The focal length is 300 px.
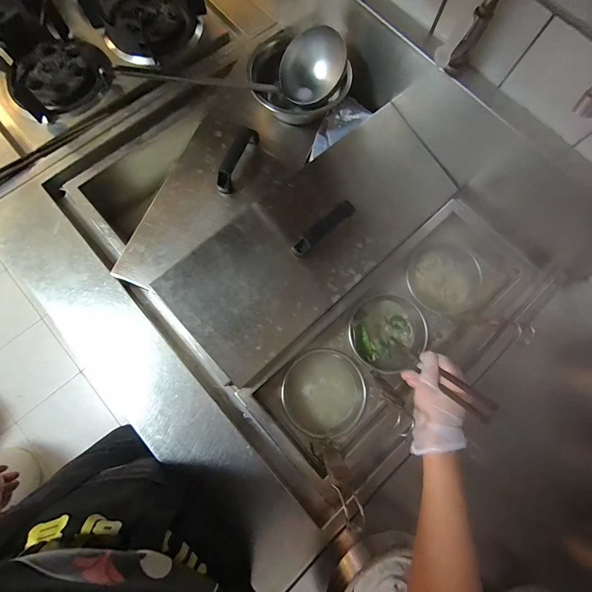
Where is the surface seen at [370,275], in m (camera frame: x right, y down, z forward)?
(0.142, -0.038, 0.567)

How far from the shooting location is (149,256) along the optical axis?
535 millimetres

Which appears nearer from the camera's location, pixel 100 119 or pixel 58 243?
pixel 58 243

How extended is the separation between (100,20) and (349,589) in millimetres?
1110

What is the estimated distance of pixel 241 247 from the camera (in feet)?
1.673

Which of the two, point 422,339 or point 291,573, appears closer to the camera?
point 291,573

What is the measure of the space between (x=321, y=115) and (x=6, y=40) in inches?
26.58

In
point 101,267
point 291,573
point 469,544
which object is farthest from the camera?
point 101,267

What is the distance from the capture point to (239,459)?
1.579ft

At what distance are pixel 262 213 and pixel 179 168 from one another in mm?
196

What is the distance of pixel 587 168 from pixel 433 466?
0.507 meters

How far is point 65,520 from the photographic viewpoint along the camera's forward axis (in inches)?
12.33

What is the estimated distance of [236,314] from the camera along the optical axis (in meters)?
0.499

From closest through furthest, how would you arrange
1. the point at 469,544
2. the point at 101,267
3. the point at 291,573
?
the point at 469,544 < the point at 291,573 < the point at 101,267

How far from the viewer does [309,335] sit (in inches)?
21.31

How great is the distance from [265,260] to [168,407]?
0.968 ft

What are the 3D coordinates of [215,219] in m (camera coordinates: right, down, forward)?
(-0.152, -0.145, 0.563)

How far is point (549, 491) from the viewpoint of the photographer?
0.620 meters

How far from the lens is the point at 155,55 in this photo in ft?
2.080

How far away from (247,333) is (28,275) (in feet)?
1.390

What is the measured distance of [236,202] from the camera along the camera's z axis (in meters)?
0.580

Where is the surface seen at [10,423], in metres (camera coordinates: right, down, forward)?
(-1.093, 0.491, 1.144)
